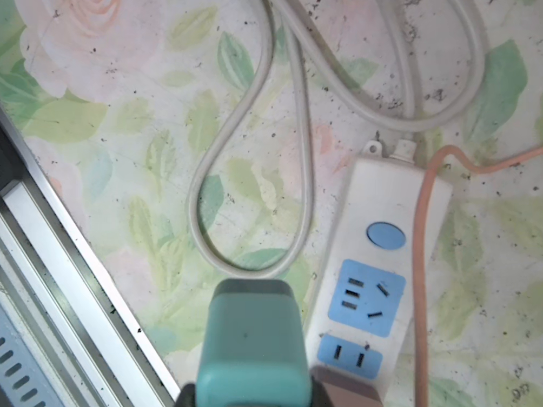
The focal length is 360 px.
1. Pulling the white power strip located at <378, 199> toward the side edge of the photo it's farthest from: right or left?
left
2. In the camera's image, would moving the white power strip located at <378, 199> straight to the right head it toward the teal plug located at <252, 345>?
no
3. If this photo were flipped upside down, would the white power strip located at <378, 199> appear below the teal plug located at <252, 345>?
yes
